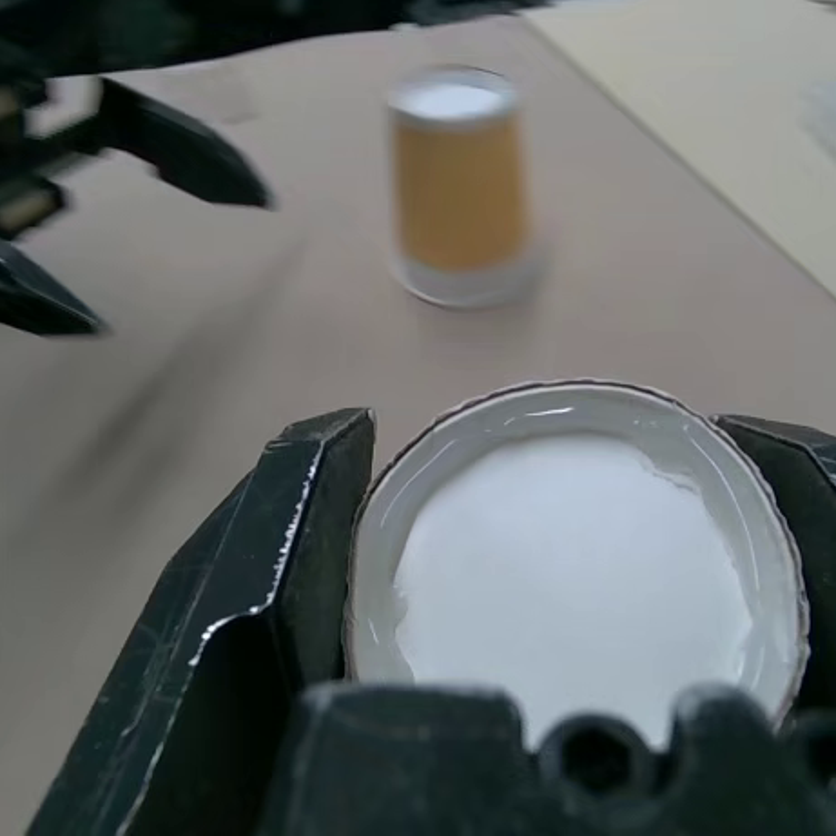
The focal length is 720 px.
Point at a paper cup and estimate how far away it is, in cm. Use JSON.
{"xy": [573, 546], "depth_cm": 8.7}
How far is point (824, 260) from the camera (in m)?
0.350
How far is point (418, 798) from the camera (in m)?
0.052
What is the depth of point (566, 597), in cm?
8.4
